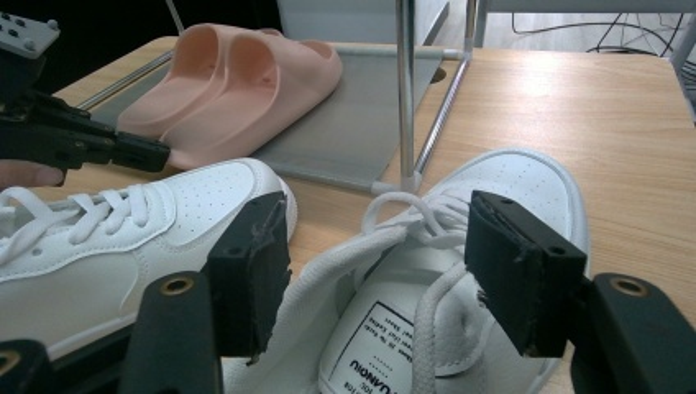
From the camera's point of view, is the white tongue label near <383, 348> more than 14 inches away? (yes/no)
No
Say which is nearer to the lens: point <302, 100> or point <366, 378>.
Point <366, 378>
the camera and point <581, 76> less than 30 inches apart? (yes/no)
Yes
In terms of distance from the camera, by what margin does point <194, 68> exceed point <334, 237>?
Roughly 7.2 inches
